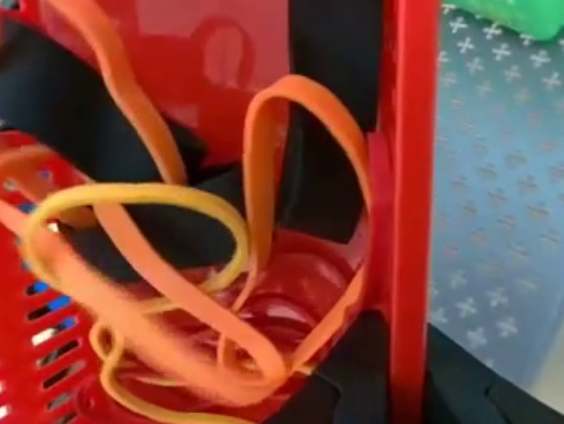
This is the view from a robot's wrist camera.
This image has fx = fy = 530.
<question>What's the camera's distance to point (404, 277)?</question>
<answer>Approx. 66 mm</answer>
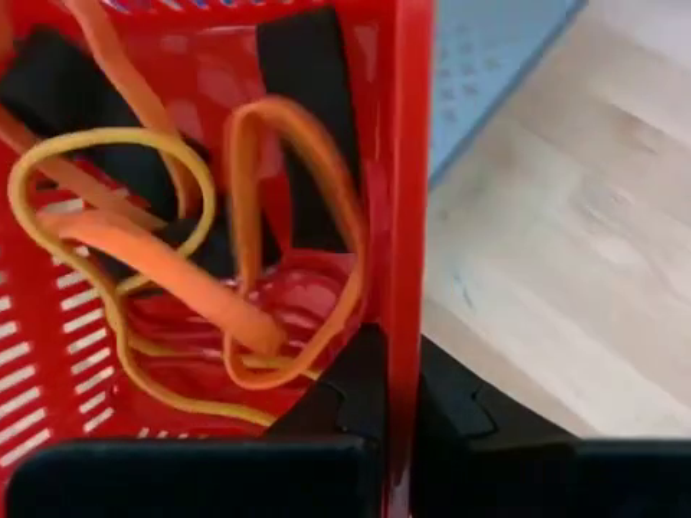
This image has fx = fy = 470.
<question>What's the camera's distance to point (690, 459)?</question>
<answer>Approx. 34 mm</answer>
